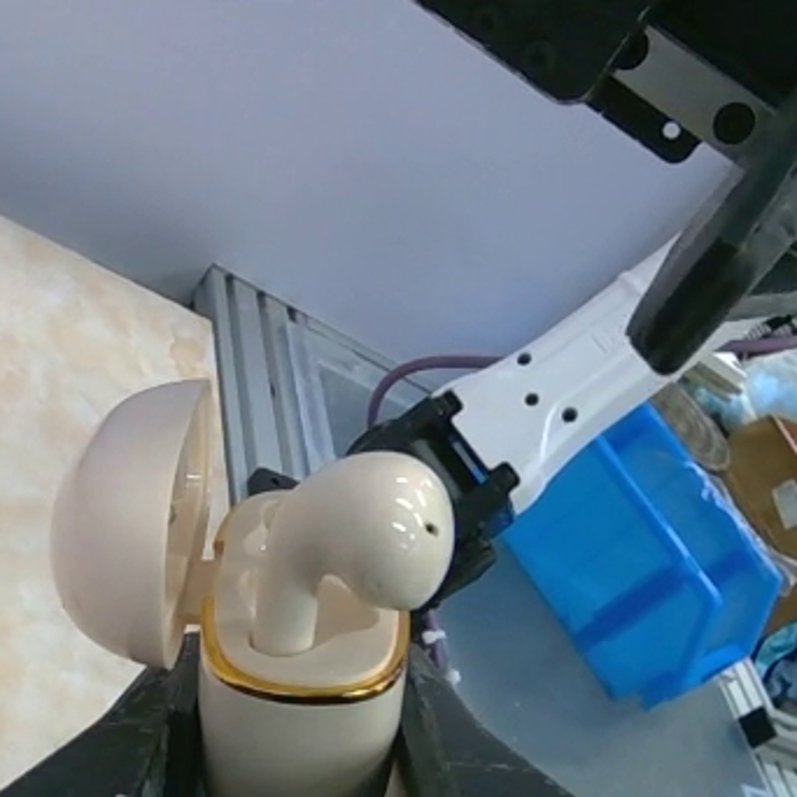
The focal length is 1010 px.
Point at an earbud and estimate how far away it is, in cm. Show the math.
Pixel: (362, 525)
Edge pixels: (258, 580), (448, 506)
Apparent size = sqrt((448 - 258)^2 + (580 - 506)^2) = 204 px
True size ≈ 2.0 cm
Distance from the camera = focal length * true size / apparent size = 1010 * 2.0 / 204 = 9.9 cm
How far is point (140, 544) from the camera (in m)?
0.104
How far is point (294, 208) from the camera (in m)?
0.754
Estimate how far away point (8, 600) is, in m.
0.466
